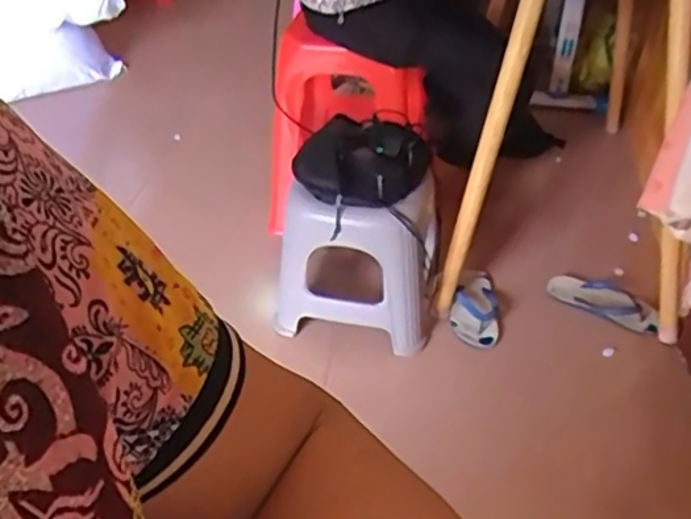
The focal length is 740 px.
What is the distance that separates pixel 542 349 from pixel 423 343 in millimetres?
256

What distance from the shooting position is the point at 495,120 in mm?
1408

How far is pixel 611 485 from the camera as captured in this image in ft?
4.53

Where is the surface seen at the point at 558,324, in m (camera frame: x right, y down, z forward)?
(0.450, 0.137, 1.552)

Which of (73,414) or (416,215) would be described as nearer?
(73,414)

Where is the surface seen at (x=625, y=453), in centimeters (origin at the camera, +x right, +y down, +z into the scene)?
(53.0, 36.7, 139.1)

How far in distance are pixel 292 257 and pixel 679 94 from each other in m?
0.74

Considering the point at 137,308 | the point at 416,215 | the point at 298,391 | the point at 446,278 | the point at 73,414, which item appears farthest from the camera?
the point at 446,278

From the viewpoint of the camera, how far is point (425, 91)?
1659mm

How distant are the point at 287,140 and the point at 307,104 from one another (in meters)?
0.23

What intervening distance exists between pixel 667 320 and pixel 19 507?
1.47 meters

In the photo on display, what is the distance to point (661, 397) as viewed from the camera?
1.44m

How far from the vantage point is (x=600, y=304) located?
1560mm

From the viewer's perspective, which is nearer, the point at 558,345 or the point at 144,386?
the point at 144,386

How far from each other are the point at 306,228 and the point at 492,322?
44.4 centimetres

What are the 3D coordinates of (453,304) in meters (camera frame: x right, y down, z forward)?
(0.227, 0.095, 1.545)

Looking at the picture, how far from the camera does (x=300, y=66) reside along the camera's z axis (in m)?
1.57

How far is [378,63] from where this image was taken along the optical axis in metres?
1.48

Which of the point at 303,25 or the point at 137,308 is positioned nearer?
the point at 137,308

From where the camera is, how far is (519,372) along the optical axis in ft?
4.95

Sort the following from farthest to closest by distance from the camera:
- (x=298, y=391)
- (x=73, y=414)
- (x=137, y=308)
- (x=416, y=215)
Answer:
(x=416, y=215), (x=298, y=391), (x=137, y=308), (x=73, y=414)

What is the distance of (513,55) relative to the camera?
1.33 m

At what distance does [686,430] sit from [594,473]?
194 mm
